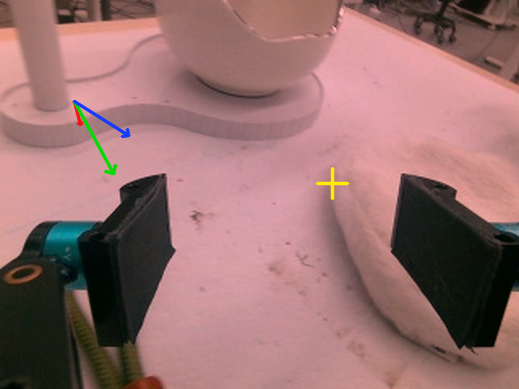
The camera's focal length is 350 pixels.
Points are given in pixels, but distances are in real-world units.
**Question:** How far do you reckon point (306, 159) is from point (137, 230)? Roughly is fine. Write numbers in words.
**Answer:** Seven inches

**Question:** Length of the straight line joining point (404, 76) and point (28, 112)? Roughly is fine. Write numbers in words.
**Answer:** Sixteen inches

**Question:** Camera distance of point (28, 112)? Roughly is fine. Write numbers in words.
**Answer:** Eight inches

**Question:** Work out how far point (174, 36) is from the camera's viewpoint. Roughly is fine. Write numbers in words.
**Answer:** Nine inches

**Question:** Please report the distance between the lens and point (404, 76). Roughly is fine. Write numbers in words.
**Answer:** Seventeen inches

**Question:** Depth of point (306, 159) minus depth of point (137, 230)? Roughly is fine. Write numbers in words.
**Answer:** Seven inches

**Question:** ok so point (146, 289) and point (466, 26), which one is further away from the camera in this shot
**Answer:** Point (466, 26)

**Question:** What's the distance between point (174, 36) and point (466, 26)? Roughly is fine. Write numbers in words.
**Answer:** One hundred seventy-five inches

